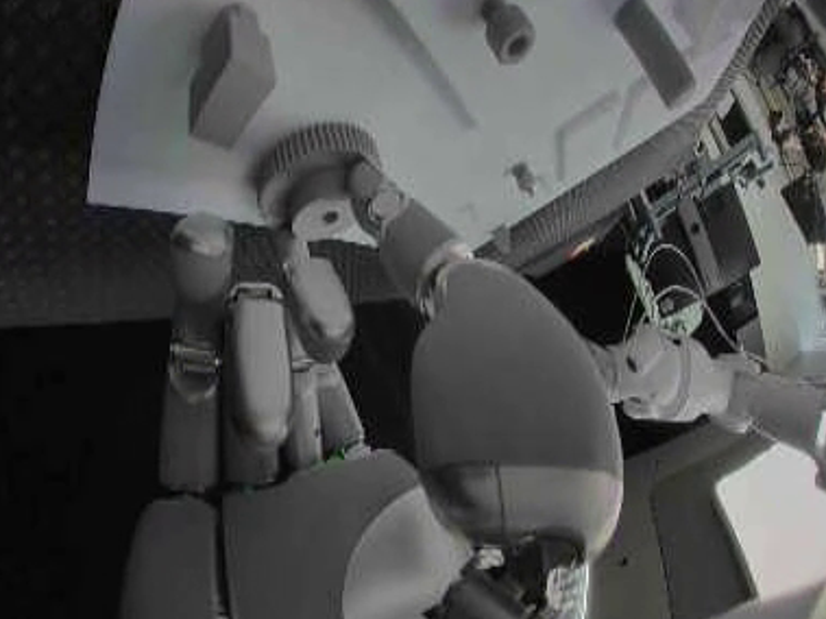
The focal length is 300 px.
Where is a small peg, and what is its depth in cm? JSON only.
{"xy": [506, 29], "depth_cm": 6.2}
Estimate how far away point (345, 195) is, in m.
0.12
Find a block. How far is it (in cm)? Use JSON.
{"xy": [229, 68], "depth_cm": 4.9}
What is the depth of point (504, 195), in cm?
24.7
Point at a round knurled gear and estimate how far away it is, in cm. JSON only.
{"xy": [310, 164], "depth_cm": 11.2}
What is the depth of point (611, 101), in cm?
15.0
